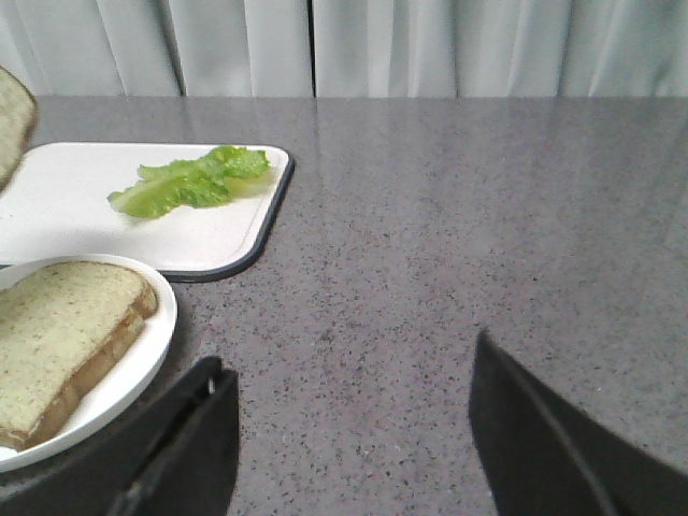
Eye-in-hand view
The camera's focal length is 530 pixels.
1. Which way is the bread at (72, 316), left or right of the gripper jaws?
Looks like left.
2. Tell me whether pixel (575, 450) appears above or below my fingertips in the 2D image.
Pixel (575, 450) appears below the fingertips in the 2D image.
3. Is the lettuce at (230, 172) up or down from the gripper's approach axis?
You'd move down.
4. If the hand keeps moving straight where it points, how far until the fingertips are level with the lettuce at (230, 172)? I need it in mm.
Around 405 mm forward.
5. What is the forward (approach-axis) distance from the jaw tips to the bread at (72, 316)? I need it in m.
0.199 m more.
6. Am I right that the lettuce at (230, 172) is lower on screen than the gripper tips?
No.
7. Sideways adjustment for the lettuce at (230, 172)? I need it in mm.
112 mm to the left, more or less.
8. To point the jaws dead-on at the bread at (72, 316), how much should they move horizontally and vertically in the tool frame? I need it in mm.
You'd move 173 mm to the left and 89 mm down.
